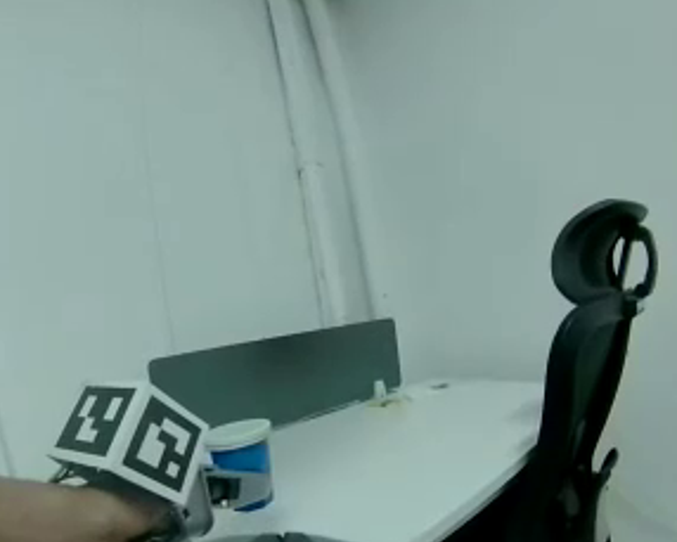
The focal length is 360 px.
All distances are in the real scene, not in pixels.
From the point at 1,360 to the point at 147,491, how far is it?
2.522ft

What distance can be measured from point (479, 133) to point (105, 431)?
1288mm

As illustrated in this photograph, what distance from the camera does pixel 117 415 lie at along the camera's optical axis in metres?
0.187

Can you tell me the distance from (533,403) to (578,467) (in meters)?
0.189

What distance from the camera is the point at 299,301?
1.170 m

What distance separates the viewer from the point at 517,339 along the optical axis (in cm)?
107.6

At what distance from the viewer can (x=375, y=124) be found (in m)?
1.442

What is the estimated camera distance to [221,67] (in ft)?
3.941

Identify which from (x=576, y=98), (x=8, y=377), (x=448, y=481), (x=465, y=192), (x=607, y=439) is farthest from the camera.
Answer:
(x=465, y=192)

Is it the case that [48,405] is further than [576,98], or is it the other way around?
[576,98]

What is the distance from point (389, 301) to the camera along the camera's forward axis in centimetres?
130.3

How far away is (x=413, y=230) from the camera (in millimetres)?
1334

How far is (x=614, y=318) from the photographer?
503 millimetres

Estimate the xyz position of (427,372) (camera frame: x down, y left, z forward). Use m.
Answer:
(0.359, -0.331, 1.271)

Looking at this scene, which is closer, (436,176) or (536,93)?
(536,93)

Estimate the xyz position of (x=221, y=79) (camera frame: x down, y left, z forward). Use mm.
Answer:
(-679, 379, 1189)

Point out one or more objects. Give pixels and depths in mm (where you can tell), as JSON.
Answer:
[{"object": "cups", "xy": [237, 469]}, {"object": "worktop", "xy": [415, 439], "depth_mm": 702}, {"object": "chair", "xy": [590, 403]}]

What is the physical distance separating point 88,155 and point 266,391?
808 mm
